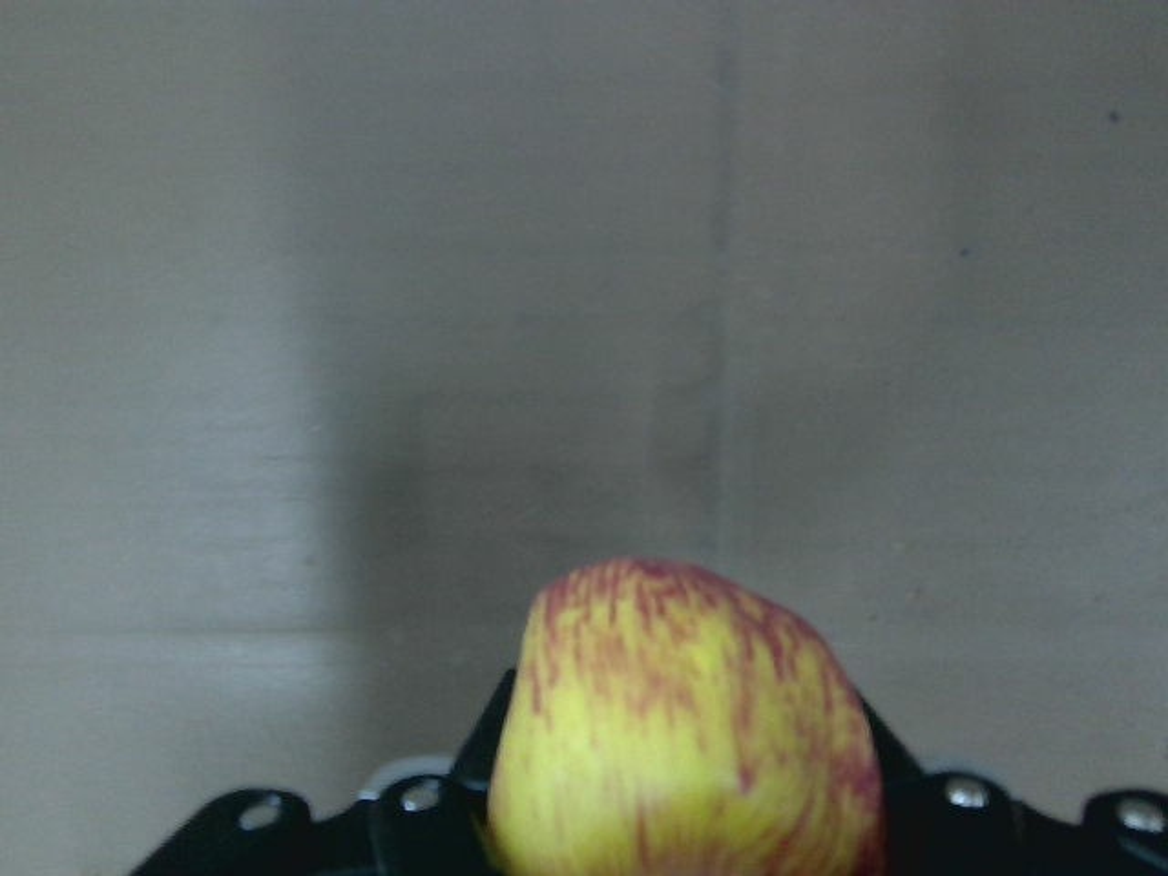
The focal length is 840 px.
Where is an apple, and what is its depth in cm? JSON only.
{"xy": [687, 738], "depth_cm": 11.0}
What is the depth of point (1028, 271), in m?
0.19
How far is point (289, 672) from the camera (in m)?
0.21
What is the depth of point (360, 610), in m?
0.20
